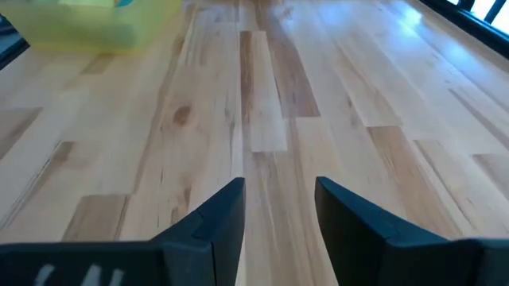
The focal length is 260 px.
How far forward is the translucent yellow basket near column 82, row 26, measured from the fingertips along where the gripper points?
27.3 cm
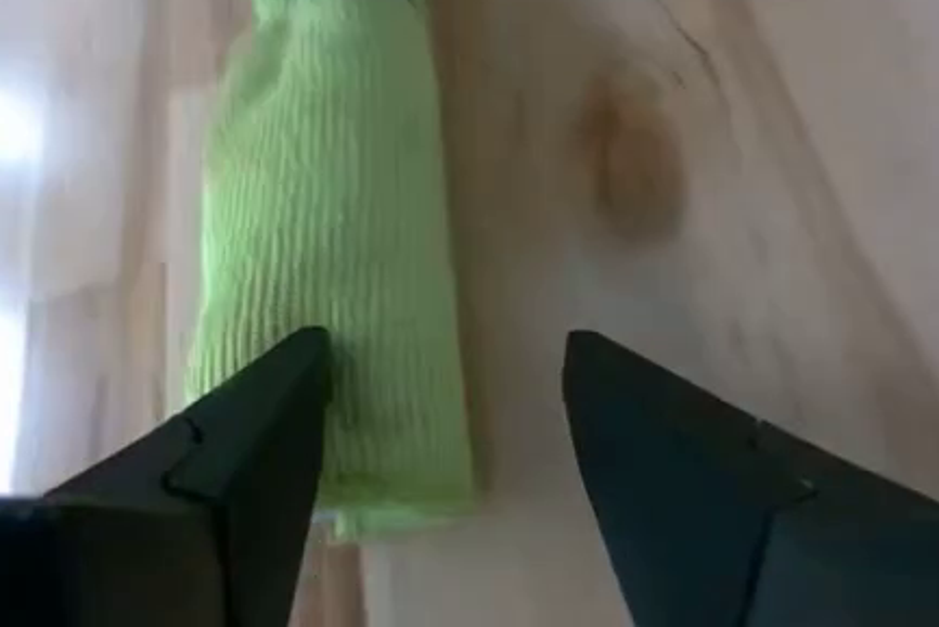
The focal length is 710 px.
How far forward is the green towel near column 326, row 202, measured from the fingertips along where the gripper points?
1.6 cm
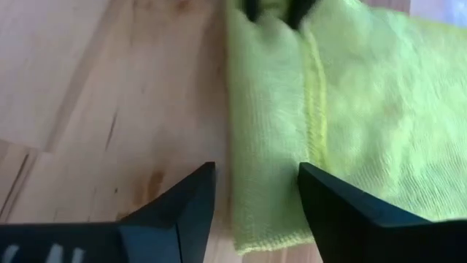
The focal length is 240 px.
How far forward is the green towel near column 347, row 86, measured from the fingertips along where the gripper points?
4.1 cm
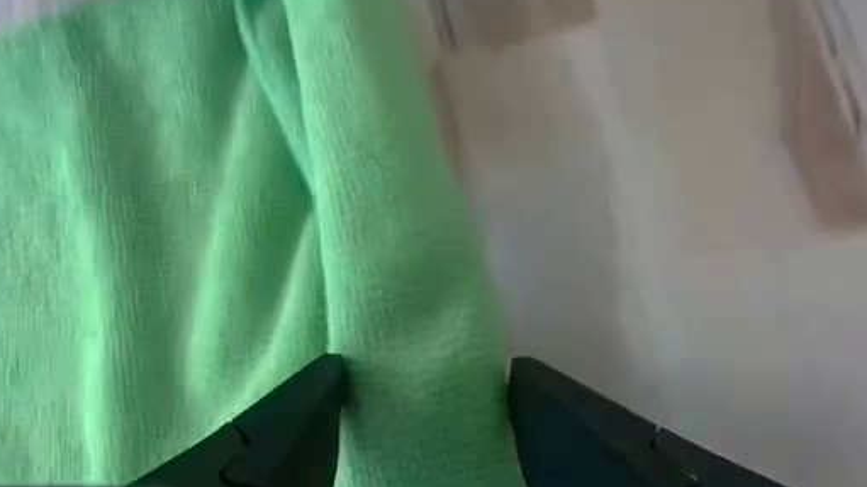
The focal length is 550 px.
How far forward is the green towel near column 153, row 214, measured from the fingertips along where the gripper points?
4.1 cm
